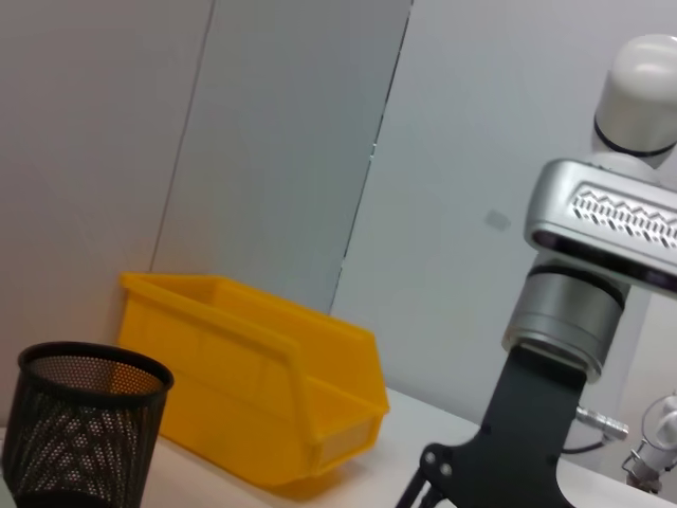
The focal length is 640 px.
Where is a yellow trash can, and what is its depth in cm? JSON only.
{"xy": [255, 386], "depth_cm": 48.8}
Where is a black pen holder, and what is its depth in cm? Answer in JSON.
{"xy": [79, 424], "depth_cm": 32.5}
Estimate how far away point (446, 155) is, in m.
0.889
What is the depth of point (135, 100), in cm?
51.5
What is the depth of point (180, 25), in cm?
53.7
